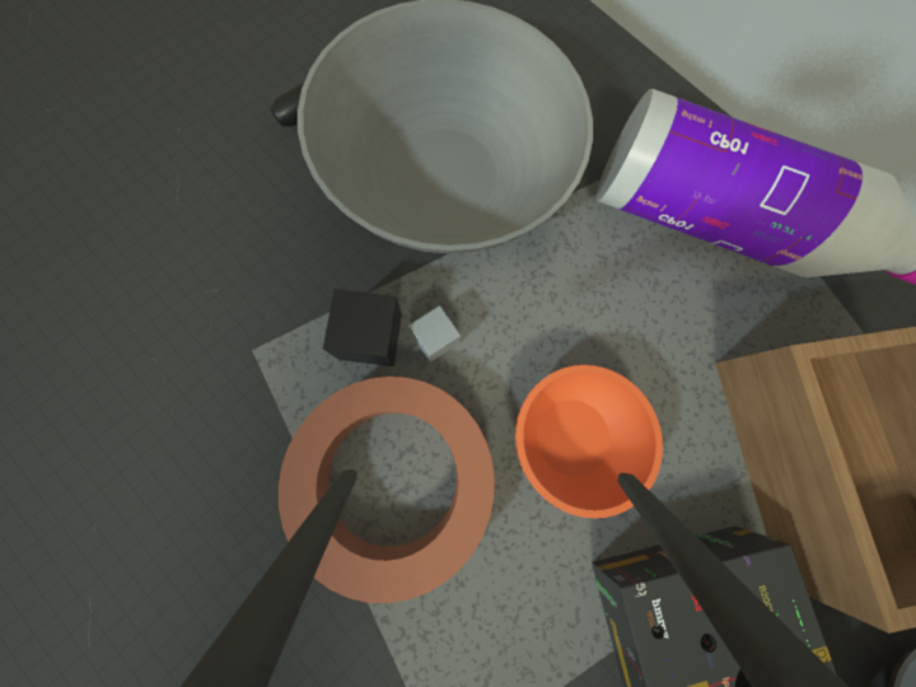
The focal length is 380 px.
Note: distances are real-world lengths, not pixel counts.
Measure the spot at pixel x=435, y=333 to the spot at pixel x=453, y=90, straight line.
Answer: 18.1 centimeters.
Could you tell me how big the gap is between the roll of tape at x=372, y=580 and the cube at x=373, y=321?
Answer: 0.9 centimeters.
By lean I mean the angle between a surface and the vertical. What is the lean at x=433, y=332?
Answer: 90°.
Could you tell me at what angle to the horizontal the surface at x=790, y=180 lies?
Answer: 21°.
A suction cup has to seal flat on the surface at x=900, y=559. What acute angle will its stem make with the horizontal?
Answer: 1°.
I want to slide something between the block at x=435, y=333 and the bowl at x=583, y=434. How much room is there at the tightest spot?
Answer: 5.2 centimeters.
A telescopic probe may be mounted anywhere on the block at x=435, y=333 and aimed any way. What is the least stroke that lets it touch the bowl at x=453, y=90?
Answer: 3.1 centimeters.
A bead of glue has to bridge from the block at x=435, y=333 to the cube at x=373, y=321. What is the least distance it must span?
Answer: 0.8 centimeters.
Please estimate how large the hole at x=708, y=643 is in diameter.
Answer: 0.8 centimeters.
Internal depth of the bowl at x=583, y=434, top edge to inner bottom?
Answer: 2.6 centimeters.
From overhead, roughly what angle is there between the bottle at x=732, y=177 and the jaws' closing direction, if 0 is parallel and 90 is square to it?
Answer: 20°.
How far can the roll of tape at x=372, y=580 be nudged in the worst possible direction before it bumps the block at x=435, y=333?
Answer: 1.5 centimeters.
